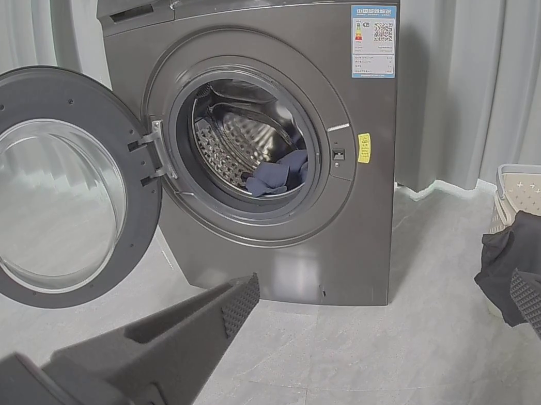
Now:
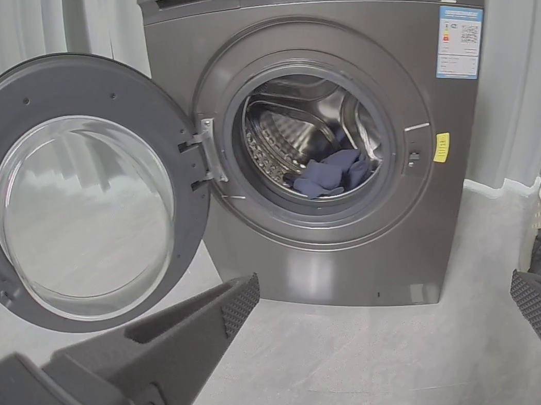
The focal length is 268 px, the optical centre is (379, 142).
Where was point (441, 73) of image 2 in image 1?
[356, 73]
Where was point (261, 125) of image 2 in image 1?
[225, 126]
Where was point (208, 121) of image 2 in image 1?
[157, 123]
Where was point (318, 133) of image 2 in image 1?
[277, 135]
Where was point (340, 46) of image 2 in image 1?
[260, 50]
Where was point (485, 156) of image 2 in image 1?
[456, 156]
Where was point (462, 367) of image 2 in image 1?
[403, 372]
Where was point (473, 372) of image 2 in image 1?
[415, 378]
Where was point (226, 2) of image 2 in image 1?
[164, 14]
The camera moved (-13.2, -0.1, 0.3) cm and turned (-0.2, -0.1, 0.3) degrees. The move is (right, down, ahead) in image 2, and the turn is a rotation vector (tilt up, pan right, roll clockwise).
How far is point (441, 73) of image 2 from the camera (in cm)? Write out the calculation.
Same point in image 1: (356, 73)
Lens distortion: small
Without the rotation = (356, 73) rotated by (0.2, 0.1, -0.3) degrees = (356, 72)
Parallax in x = 356 - 441 = -85 px
Pixels from centre = 356 - 379 = -23 px
Depth = (focal length * move right - pixels from centre * move ahead) / parallax = (268 * (-13.2) - (-23) * 0.3) / (-85) = (-3537.6 - (-6.9)) / (-85) = -3530.7 / (-85) = 41.5 cm
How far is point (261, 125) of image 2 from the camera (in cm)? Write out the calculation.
Same point in image 1: (225, 126)
Lens distortion: too large to triangulate
Depth by eye ~ 76.6 cm
